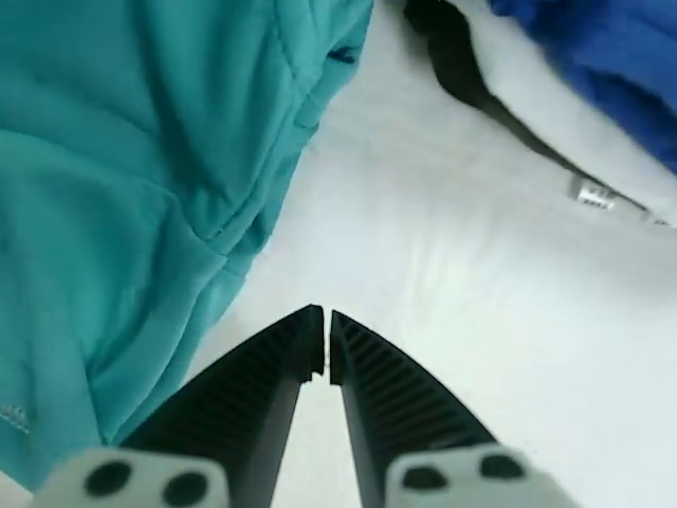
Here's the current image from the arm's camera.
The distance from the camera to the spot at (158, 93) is 12.8 cm.
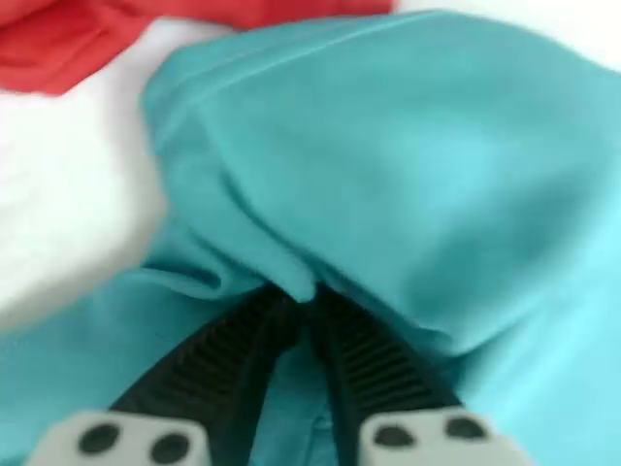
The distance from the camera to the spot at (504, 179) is 12.9 cm.
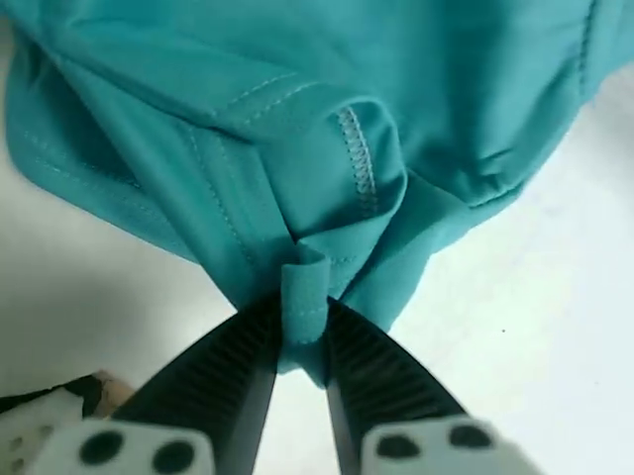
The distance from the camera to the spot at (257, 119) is 12.9 cm.
